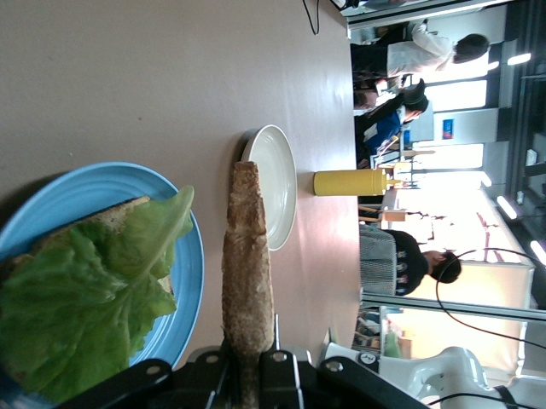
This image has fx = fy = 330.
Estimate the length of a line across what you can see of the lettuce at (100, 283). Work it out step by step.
True size ≈ 11.3 cm
Endpoints: (68, 224), (137, 351)
Apparent size = √((137 - 68)² + (351 - 224)²) = 145 px
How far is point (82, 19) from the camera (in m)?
0.26
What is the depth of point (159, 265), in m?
0.28
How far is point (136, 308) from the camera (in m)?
0.26
